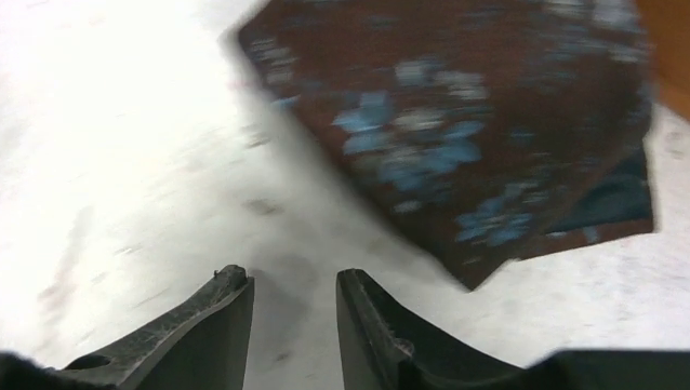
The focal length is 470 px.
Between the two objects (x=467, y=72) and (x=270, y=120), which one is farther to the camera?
(x=270, y=120)

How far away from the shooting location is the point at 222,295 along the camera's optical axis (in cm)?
11.0

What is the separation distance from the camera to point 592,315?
187 mm

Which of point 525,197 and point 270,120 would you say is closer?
point 525,197

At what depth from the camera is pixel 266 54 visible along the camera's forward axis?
101 millimetres

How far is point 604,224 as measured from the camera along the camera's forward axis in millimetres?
180

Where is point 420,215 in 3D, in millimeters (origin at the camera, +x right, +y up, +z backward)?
(17, -5, -107)

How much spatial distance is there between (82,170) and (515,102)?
0.133 metres

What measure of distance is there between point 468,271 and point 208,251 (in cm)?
8.7

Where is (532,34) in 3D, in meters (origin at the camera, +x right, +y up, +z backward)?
(0.037, 0.032, -0.098)

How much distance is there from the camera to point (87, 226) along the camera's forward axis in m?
0.151

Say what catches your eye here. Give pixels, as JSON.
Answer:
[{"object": "rolled tie", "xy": [464, 101]}]

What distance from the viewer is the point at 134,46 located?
153mm

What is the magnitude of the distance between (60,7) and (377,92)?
0.120 meters

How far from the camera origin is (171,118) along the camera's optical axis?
0.156 m

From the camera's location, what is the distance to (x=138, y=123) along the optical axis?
0.504 ft

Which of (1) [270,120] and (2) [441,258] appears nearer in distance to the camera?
(2) [441,258]

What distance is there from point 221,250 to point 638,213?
15.3 centimetres
